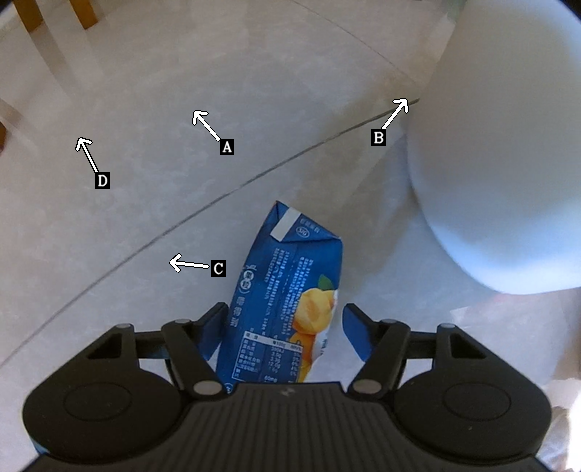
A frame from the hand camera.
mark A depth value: 25 centimetres
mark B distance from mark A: 24 centimetres
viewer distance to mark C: 21 centimetres
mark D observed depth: 24 centimetres
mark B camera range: 27 centimetres
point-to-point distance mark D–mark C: 23 centimetres
